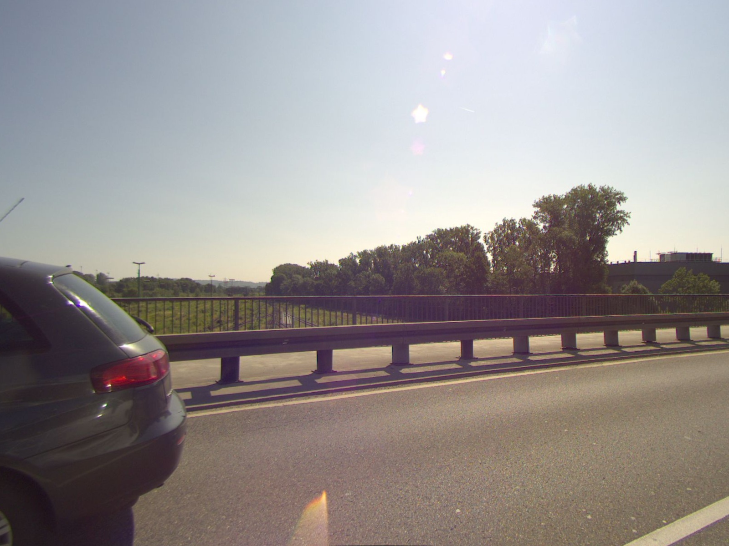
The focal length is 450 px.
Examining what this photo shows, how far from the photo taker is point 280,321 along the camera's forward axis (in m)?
2.80

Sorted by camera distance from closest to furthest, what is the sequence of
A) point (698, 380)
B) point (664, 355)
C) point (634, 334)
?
point (698, 380) → point (664, 355) → point (634, 334)

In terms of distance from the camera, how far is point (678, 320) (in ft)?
33.1

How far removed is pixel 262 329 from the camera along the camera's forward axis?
267 centimetres

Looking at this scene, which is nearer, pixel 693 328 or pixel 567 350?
pixel 567 350

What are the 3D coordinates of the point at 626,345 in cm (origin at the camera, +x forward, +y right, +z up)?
(905, 544, -144)

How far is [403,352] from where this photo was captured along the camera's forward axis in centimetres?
706

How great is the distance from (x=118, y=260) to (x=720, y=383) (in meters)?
7.42

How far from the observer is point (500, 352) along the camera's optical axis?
7.93 meters

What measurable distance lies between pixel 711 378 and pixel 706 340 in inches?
182

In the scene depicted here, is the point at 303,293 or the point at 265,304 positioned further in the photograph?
the point at 303,293

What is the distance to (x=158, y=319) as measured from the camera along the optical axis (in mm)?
2364

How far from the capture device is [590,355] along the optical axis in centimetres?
802

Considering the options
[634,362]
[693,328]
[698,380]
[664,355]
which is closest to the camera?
[698,380]

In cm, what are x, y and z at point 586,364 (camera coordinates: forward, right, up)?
(737, 373, -149)

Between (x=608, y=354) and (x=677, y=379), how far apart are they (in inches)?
75.4

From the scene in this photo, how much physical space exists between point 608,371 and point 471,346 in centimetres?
245

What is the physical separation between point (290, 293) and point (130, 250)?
6.33 metres

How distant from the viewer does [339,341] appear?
6349 mm

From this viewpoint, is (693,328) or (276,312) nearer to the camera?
(276,312)

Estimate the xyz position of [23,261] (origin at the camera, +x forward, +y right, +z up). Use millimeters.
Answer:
(2246, -1646, 52)

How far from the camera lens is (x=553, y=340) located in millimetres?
9478

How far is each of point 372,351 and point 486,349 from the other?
2.11 m
